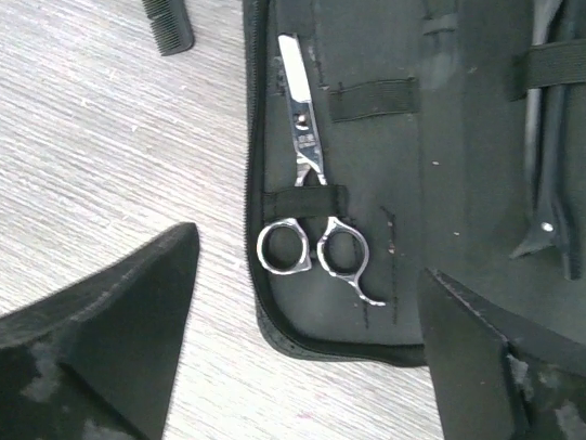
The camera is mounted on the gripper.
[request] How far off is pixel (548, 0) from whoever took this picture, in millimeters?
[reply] Approximately 175 mm.
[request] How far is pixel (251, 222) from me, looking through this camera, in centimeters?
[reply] It's 23.3 cm away.
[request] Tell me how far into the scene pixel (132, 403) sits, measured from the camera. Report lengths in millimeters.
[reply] Roughly 103 mm.
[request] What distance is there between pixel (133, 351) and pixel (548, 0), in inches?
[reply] Looks like 7.4 in.
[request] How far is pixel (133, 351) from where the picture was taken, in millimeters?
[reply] That's 104 mm.
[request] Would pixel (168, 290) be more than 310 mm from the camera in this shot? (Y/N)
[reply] N.
